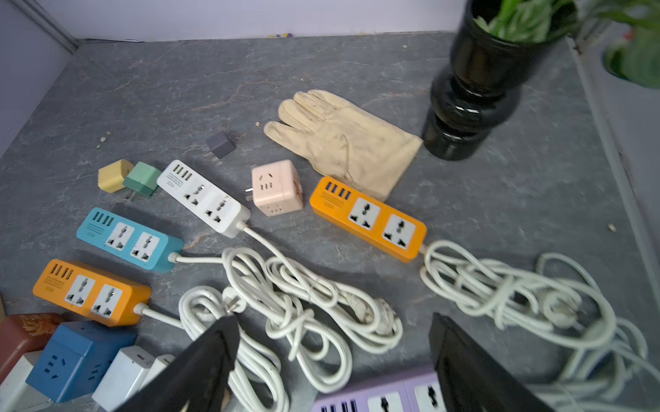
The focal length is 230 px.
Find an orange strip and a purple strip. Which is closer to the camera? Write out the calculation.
Orange strip: pixel (368, 217), depth: about 31.1 cm
Purple strip: pixel (375, 396), depth: about 24.9 cm
Compare the depths: 24.9 < 31.1
Answer: purple strip
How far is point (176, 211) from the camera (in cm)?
38.5
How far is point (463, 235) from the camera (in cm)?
32.1
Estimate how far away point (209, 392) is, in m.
0.084
